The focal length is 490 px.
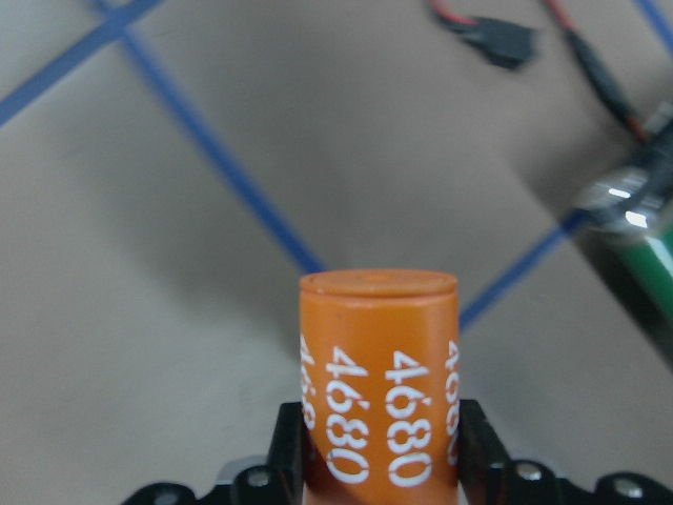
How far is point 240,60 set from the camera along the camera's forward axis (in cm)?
25.6

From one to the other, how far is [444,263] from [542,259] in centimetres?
5.8

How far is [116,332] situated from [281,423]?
14.7 cm

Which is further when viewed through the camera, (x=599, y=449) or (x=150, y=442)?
(x=599, y=449)

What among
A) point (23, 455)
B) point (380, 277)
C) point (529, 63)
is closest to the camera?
point (380, 277)

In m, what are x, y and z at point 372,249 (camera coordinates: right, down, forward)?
(0.018, -0.003, 0.267)

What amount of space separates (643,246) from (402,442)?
0.158 meters

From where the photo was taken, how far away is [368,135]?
265 mm

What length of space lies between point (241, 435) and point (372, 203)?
143 millimetres

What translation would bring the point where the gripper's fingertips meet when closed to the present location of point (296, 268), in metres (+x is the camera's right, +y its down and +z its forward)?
(-0.036, -0.050, 0.102)

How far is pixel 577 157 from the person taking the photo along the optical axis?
0.916 feet

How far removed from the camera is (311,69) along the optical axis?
261 mm

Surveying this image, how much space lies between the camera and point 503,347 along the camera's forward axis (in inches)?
10.92

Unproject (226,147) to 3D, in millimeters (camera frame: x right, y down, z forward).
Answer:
(-59, -56, 256)

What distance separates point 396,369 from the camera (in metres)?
0.124

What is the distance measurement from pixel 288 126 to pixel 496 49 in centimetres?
12.4

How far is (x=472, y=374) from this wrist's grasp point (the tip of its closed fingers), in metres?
0.132

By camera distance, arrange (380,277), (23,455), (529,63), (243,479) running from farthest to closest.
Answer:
(529,63)
(23,455)
(380,277)
(243,479)

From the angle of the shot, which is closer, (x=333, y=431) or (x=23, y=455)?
(x=333, y=431)

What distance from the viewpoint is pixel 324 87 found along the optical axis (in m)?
0.262

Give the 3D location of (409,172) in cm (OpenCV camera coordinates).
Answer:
(3.9, -4.5, 26.9)

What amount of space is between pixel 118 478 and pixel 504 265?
23.6cm

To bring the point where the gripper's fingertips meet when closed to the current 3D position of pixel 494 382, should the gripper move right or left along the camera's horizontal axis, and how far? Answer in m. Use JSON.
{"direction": "right", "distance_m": 0.076}

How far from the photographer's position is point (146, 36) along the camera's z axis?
0.250 metres

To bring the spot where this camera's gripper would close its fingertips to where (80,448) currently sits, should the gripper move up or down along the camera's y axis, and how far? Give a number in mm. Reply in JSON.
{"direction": "down", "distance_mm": 42}

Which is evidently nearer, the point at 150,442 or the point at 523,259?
the point at 150,442

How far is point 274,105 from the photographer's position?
10.18 inches
